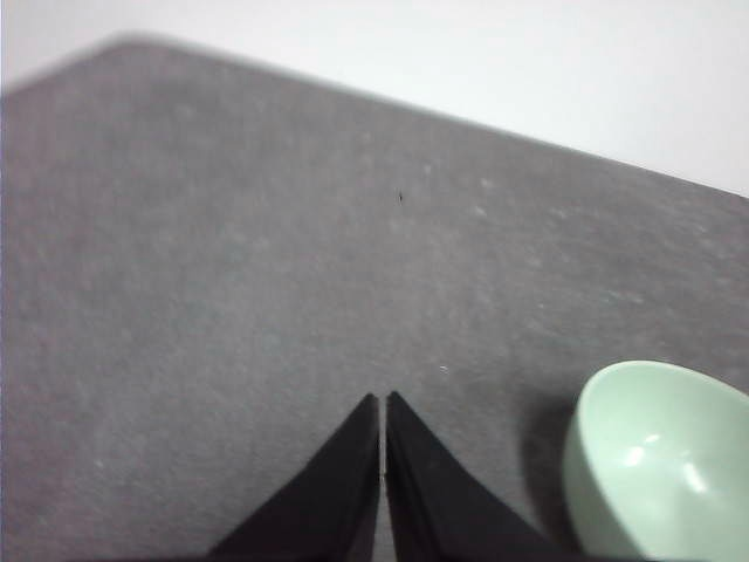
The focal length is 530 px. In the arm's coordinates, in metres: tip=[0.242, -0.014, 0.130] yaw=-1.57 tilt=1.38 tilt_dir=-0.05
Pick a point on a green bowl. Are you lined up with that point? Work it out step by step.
Green bowl: pixel (660, 464)
Spot straight below the gripper: below the image
Error right in the image ≈ 0.176 m
Error up in the image ≈ 0.099 m
Image right, in the arm's axes = (cos(yaw), sin(yaw)) = (cos(-1.57), sin(-1.57)) = (0.001, -1.000)
Image up, in the arm's axes = (-sin(yaw), cos(yaw)) = (1.000, 0.001)
Move = error right · image right + error up · image up = 0.176 · (0.001, -1.000) + 0.099 · (1.000, 0.001) = (0.099, -0.176) m
New position = tip + move = (0.242, -0.014) + (0.099, -0.176) = (0.341, -0.190) m
Length of the move = √(0.099² + (-0.176)²) = 0.202 m
Lined up (within 0.02 m)? 0.202 ≥ 0.02, so no
